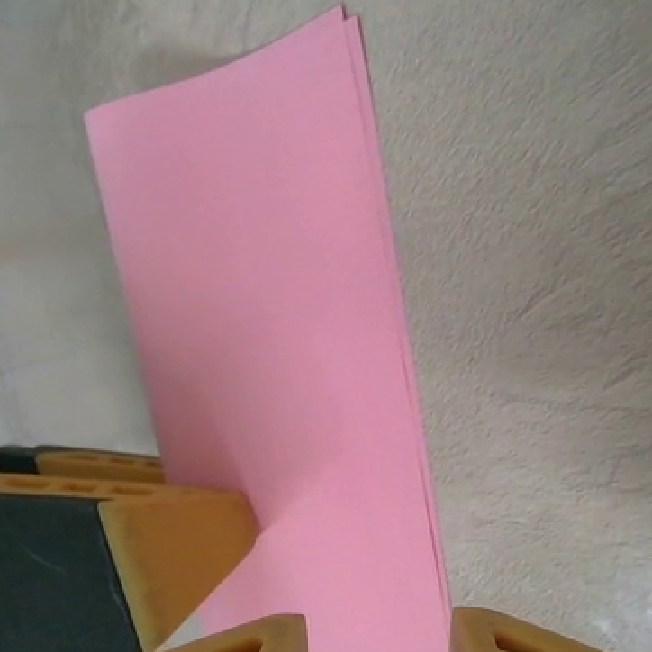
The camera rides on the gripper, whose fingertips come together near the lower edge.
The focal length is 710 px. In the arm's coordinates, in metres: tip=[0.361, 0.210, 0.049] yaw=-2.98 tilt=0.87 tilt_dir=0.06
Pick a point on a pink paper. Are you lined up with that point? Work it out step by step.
Pink paper: at (242, 175)
Going straight down, the gripper lands at: (562, 533)
Error right in the image ≈ -0.091 m
Error up in the image ≈ 0.050 m
Image right, in the arm's axes = (cos(yaw), sin(yaw)) = (cos(-2.98), sin(-2.98)) = (-0.987, -0.161)
Image up, in the arm's axes = (-sin(yaw), cos(yaw)) = (0.161, -0.987)
Move = error right * image right + error up * image up = -0.091 * (-0.987, -0.161) + 0.050 * (0.161, -0.987) = (0.098, -0.035) m
Target = tip + move = (0.361, 0.210) + (0.098, -0.035) = (0.459, 0.175) m
Length of the move = sqrt(0.098^2 + (-0.035)^2) = 0.104 m
Lined up (within 0.02 m)? 0.104 >= 0.02, so no
